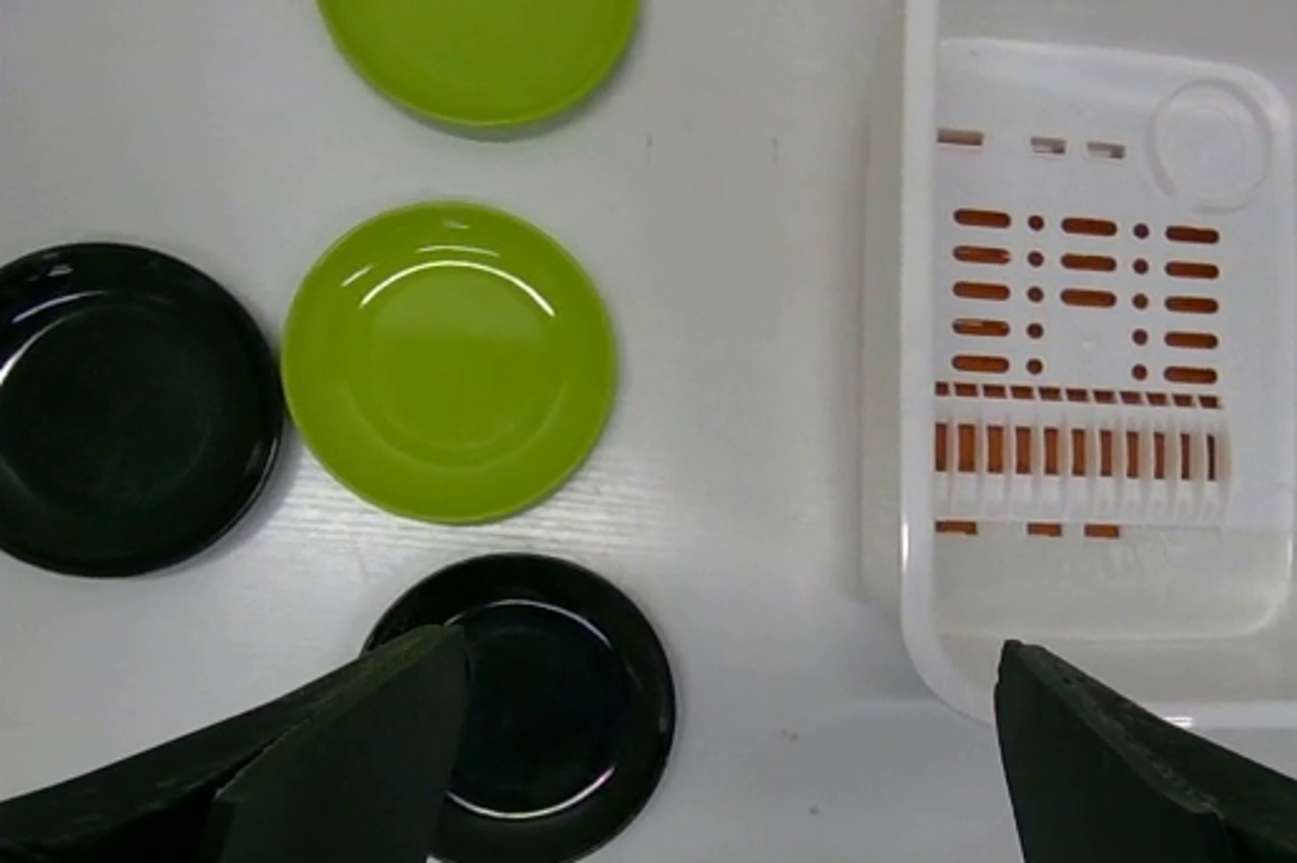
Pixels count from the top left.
(1) Compared with the left side of the image, does the right side show more or less of the lime green plate near (x=450, y=337)?
Solution: less
(2) If the camera rolled a half turn around its lens axis, which side of the image would the plastic bin near (x=1212, y=410) be on, left or right?
Solution: left
